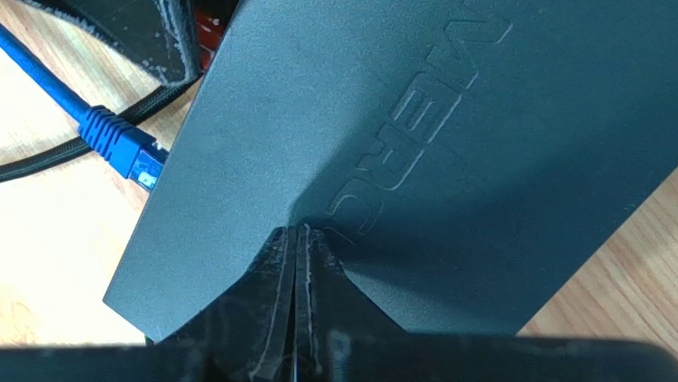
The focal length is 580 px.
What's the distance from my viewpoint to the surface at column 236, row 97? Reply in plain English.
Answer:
The depth is 14.5 centimetres.
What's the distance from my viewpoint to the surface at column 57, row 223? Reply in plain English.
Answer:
The depth is 22.0 centimetres.
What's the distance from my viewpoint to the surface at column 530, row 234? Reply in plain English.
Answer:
The depth is 13.4 centimetres.
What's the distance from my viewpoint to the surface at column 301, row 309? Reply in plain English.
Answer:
The depth is 9.3 centimetres.
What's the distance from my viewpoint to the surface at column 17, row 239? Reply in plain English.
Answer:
The depth is 23.1 centimetres.
